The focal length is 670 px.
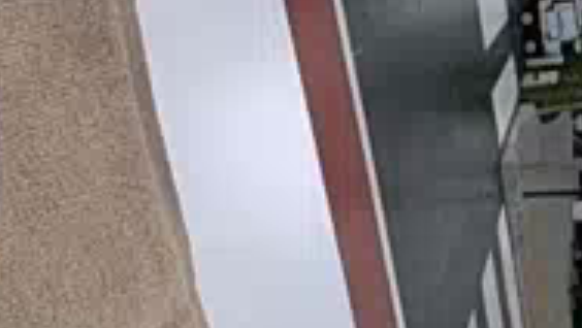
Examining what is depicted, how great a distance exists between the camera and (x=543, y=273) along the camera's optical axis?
8164 mm

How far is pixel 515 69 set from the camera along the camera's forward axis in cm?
817.5

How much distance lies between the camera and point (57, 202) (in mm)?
253

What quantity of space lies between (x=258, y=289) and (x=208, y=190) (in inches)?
2.96

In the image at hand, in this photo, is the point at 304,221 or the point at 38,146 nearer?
the point at 38,146

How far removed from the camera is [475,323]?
4951mm

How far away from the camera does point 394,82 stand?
3.743m

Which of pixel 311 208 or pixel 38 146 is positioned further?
pixel 311 208

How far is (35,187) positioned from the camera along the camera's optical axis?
244 millimetres

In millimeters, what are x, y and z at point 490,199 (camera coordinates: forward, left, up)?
(5918, -1663, -294)

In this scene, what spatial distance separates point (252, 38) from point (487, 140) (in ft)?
19.543

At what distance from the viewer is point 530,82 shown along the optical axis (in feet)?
28.632

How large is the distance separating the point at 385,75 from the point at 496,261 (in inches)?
112.69

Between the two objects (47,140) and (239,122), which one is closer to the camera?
(47,140)

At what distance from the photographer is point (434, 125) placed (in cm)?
445.3

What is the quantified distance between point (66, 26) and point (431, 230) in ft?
13.238

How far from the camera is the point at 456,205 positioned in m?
4.761

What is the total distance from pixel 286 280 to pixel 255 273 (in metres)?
0.038

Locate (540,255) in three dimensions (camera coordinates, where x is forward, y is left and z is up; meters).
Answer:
(7.984, -2.778, -1.022)

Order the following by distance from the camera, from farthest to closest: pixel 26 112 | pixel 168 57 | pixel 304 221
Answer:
1. pixel 304 221
2. pixel 168 57
3. pixel 26 112

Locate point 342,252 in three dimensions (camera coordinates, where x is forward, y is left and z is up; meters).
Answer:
(2.937, -0.207, -0.375)

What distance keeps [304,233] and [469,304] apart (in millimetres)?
4627

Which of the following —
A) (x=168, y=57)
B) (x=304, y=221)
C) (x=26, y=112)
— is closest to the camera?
(x=26, y=112)
